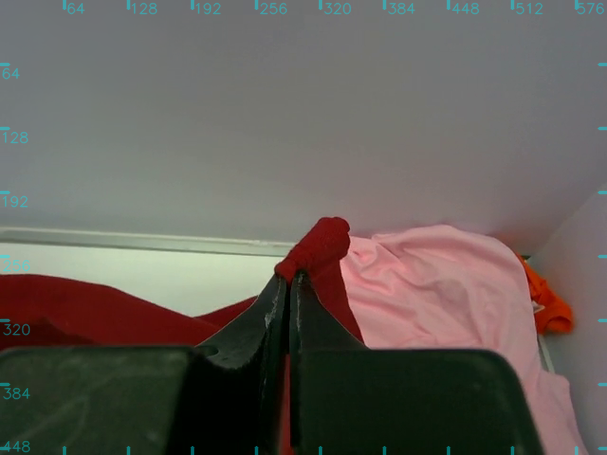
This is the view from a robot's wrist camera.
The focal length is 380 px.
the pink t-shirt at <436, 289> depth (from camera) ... 667 millimeters
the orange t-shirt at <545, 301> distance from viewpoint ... 659 millimeters
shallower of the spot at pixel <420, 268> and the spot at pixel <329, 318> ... the spot at pixel <329, 318>
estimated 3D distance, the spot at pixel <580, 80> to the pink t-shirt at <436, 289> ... 376 millimeters
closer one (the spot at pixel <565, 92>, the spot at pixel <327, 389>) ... the spot at pixel <327, 389>
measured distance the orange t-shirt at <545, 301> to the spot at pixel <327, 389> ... 767 millimeters
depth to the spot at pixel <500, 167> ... 563 millimeters
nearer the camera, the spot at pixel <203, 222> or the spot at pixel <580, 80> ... the spot at pixel <580, 80>
